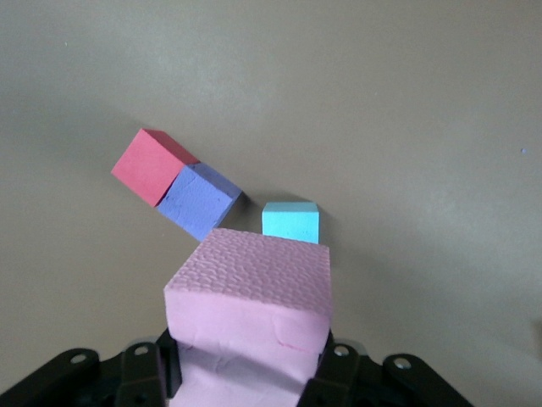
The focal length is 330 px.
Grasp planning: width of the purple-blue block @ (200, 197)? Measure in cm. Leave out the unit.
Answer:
6.5
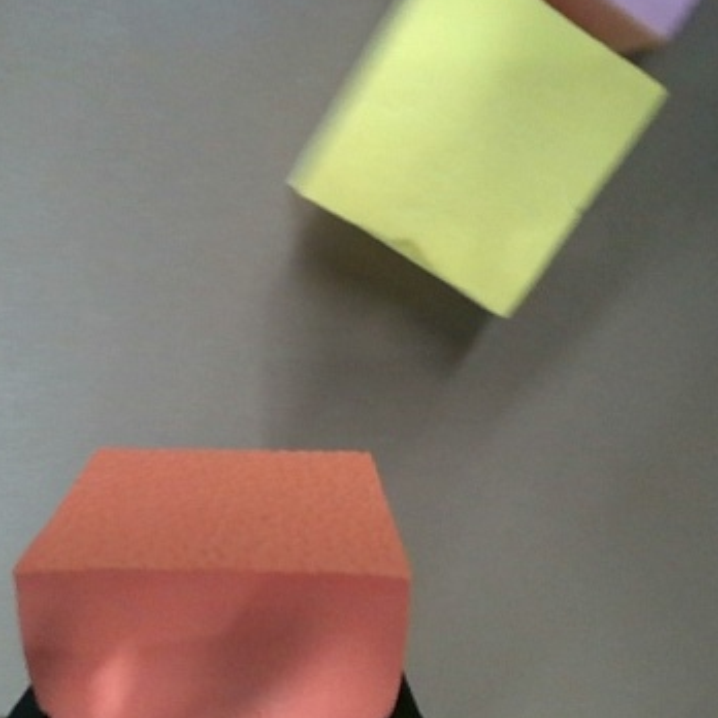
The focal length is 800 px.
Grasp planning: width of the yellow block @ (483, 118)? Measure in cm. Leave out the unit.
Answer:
6.2
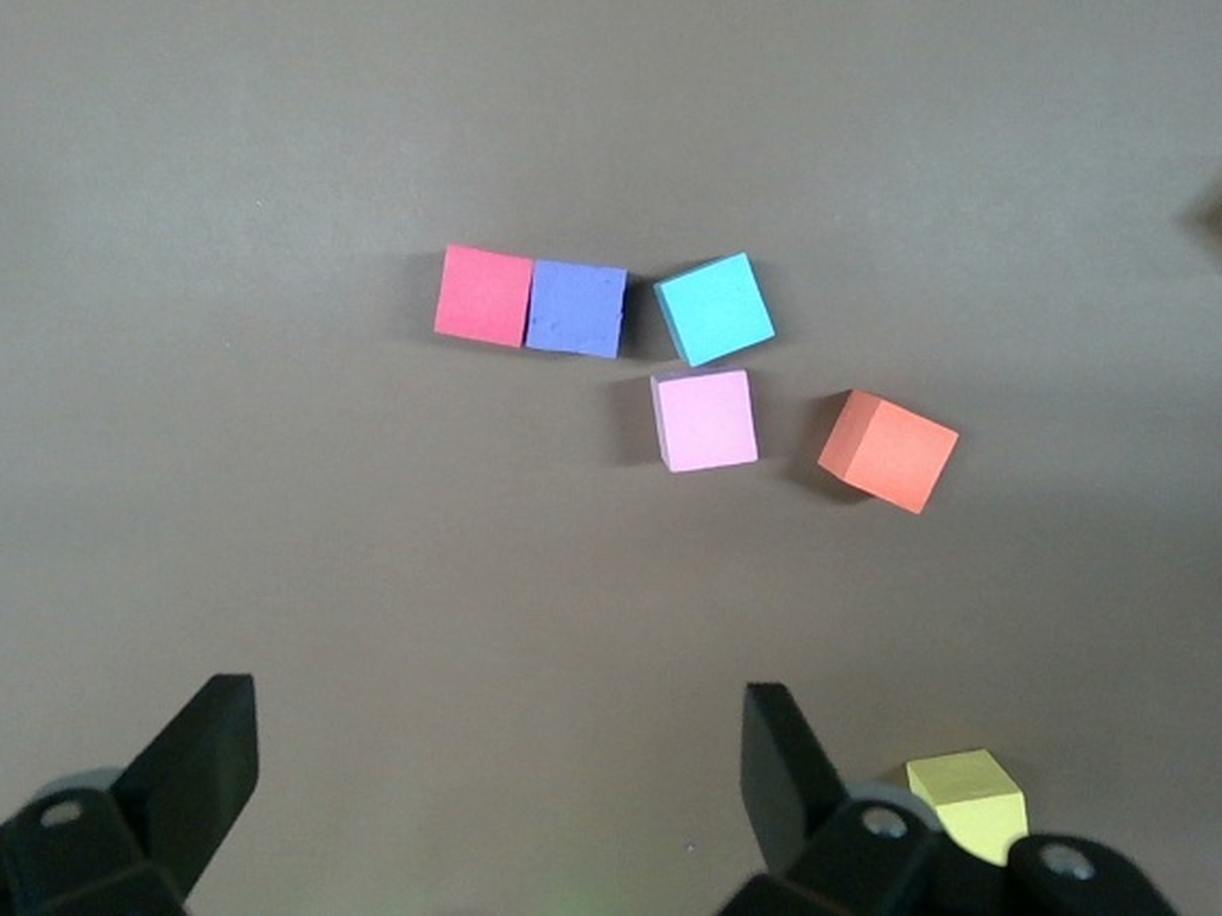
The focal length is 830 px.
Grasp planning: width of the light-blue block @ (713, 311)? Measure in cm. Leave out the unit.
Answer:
6.2
